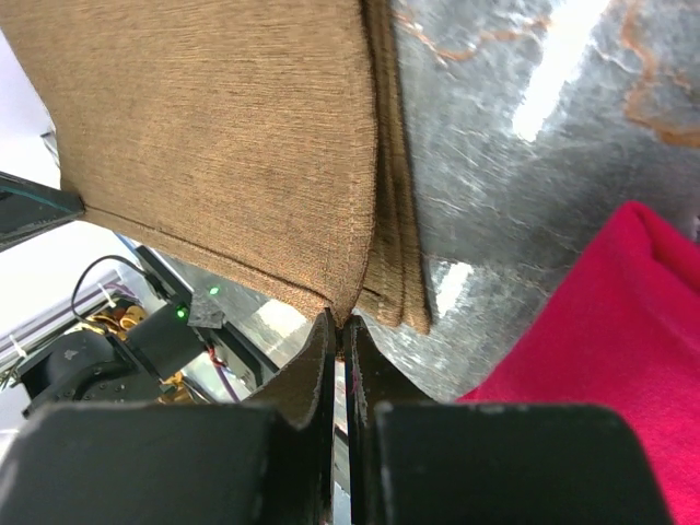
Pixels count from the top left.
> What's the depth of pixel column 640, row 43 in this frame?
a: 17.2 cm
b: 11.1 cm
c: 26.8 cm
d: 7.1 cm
d
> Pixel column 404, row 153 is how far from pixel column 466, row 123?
2.3 cm
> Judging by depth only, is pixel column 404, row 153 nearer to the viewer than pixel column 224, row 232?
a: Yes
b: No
a
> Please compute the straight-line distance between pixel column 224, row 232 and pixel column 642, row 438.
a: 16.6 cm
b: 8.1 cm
a
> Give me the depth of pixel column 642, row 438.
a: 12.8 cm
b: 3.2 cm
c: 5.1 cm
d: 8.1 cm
d
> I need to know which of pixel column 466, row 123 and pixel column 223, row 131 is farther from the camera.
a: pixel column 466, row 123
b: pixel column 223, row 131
b
